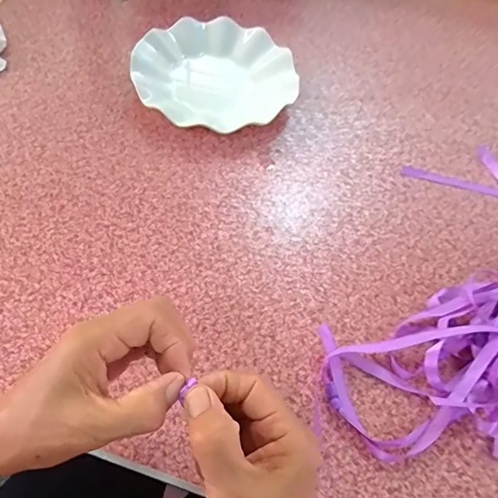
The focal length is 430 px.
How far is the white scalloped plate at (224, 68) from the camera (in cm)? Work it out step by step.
Edge pixels: (130, 76), (299, 76)
Physical size ≈ 19.9 cm
Size in pixels = 299 - 130 = 169 px
Depth = focal length * physical size / size in pixels = 430 * 19.9 / 169 = 50.6 cm
